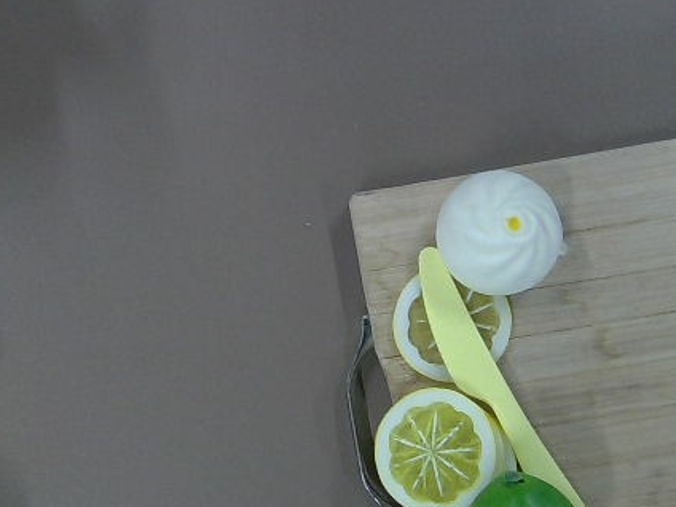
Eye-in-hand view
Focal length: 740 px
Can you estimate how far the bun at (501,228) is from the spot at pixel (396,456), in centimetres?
12 centimetres
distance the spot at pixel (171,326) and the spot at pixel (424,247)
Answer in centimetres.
14 centimetres
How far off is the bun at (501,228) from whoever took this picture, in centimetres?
33 centimetres
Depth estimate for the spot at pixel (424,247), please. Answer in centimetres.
37 centimetres
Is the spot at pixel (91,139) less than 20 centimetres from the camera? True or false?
false
